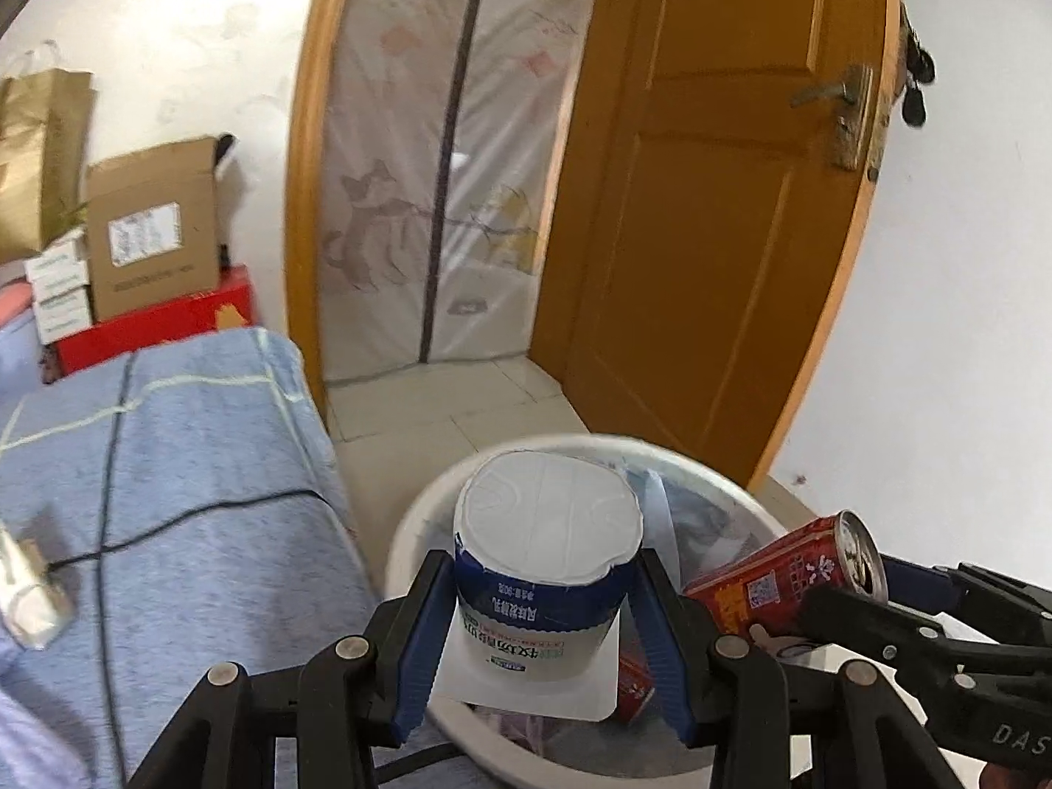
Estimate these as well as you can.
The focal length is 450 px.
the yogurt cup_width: 4 cm
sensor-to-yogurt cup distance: 11 cm
